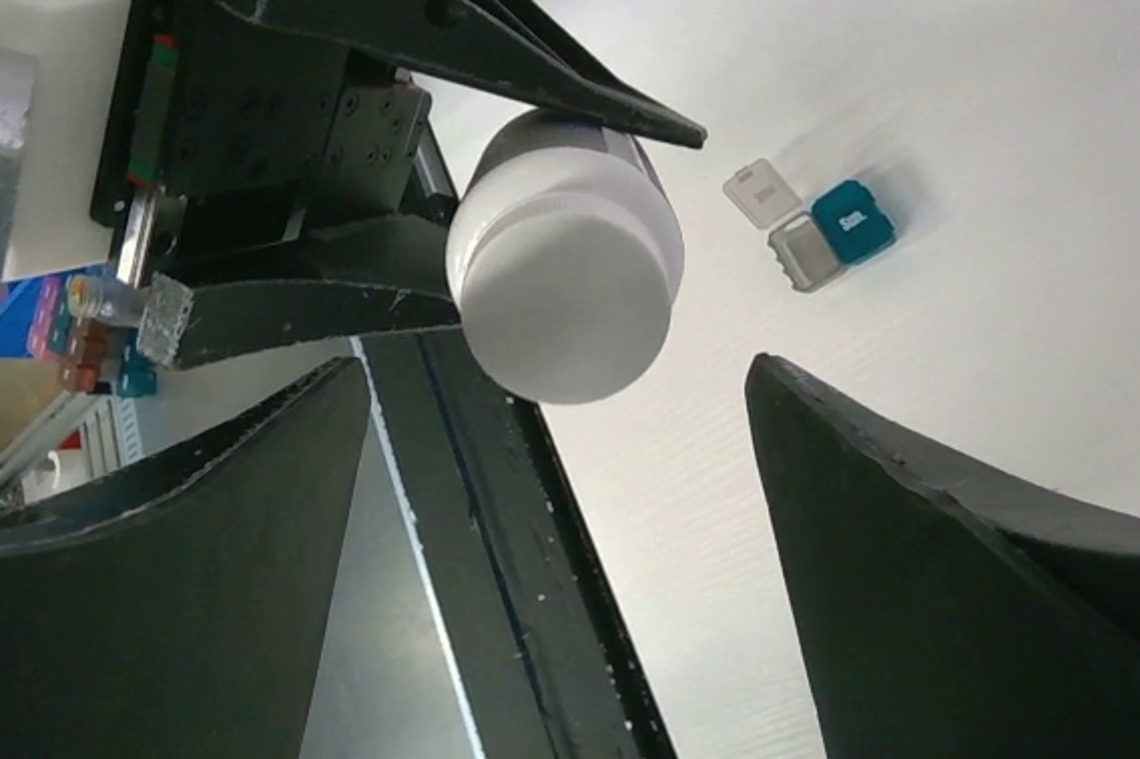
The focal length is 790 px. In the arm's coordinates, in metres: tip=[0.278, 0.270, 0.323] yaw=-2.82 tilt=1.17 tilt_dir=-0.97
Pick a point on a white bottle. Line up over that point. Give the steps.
White bottle: pixel (564, 245)
Going straight down, the gripper lands at: (556, 370)
Gap right in the image ~ 0.008 m
Gap up in the image ~ 0.022 m
Image right, in the arm's axes = (cos(yaw), sin(yaw)) = (cos(-2.82), sin(-2.82)) = (-0.949, -0.316)
Image up, in the arm's axes = (-sin(yaw), cos(yaw)) = (0.316, -0.949)
Move = gap right * image right + gap up * image up = 0.008 * (-0.949, -0.316) + 0.022 * (0.316, -0.949) = (-0.001, -0.023) m
New position = tip + move = (0.278, 0.270) + (-0.001, -0.023) = (0.277, 0.247) m
Length of the move = sqrt((-0.001)**2 + (-0.023)**2) = 0.023 m
Already lined up (within 0.02 m)? 0.023 >= 0.02, so no
